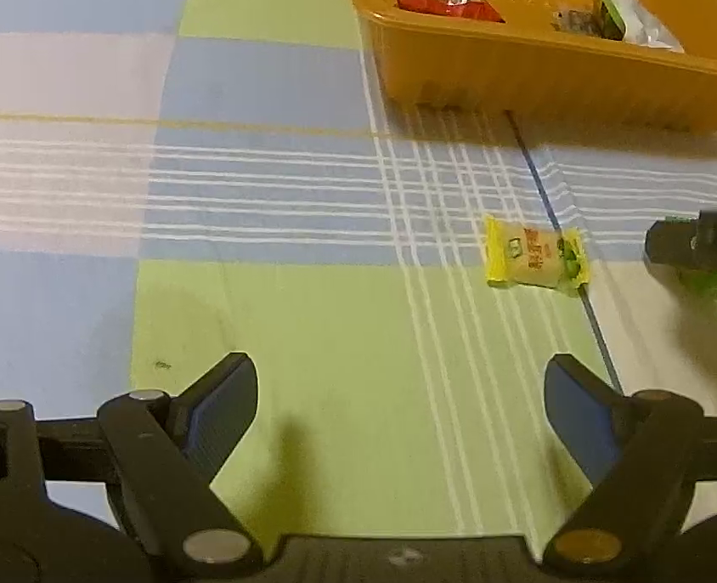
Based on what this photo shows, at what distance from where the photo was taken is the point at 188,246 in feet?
0.76

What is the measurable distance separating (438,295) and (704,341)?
12.0 cm

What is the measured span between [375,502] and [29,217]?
0.17m

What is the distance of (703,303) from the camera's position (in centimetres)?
25.6

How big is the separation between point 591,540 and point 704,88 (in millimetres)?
301

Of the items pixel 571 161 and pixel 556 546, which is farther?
pixel 571 161

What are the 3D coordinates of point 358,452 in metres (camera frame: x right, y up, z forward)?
(-0.001, -0.051, 0.197)

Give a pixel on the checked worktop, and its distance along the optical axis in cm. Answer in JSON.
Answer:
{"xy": [38, 149], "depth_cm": 24.3}

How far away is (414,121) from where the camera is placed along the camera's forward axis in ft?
0.97

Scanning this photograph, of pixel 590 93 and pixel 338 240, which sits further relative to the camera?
pixel 590 93

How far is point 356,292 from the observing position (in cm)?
23.4

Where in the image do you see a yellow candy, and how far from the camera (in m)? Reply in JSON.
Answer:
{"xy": [535, 253], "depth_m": 0.245}

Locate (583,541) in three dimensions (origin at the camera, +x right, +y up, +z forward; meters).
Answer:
(0.024, -0.028, 0.063)

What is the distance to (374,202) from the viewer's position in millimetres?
261

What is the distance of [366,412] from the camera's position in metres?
0.21

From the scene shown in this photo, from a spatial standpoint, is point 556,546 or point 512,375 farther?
point 512,375

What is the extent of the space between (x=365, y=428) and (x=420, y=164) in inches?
5.12

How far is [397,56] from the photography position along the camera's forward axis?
0.27 meters

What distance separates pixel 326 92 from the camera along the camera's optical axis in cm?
29.8
